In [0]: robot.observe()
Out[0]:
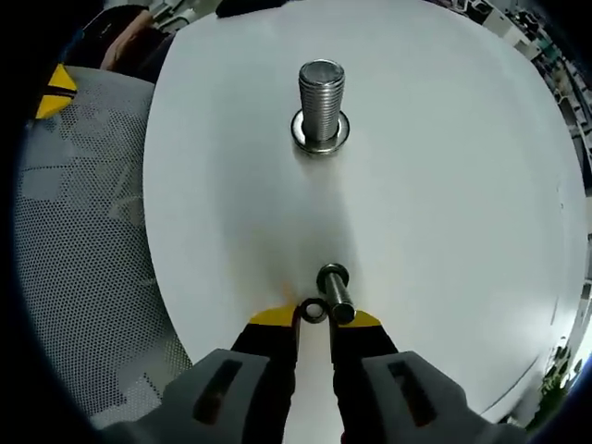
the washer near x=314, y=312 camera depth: 11.8 cm.
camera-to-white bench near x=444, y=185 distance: 12.1 cm.
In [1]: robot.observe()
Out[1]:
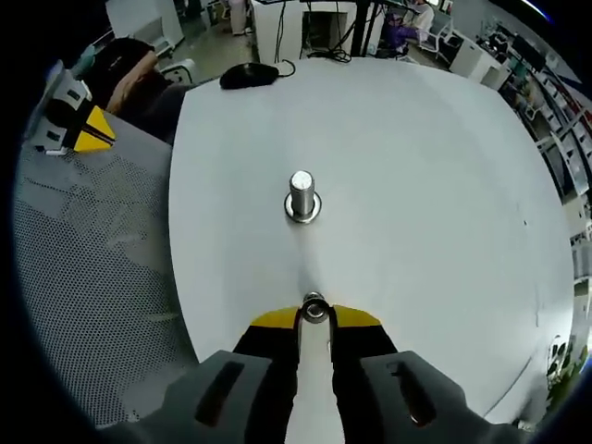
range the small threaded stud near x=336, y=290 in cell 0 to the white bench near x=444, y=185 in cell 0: 11.6 cm.
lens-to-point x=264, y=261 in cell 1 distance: 18.8 cm.
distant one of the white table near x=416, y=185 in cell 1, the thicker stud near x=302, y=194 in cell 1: The white table.
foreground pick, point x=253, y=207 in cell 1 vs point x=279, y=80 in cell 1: Point x=253, y=207 in cell 1.
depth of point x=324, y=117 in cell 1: 25.0 cm.
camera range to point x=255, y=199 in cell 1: 20.8 cm.
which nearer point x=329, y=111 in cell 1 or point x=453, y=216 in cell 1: Point x=453, y=216 in cell 1.
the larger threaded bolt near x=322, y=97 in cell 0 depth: 7.0 cm.
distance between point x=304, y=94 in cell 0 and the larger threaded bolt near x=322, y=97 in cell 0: 0.8 cm.
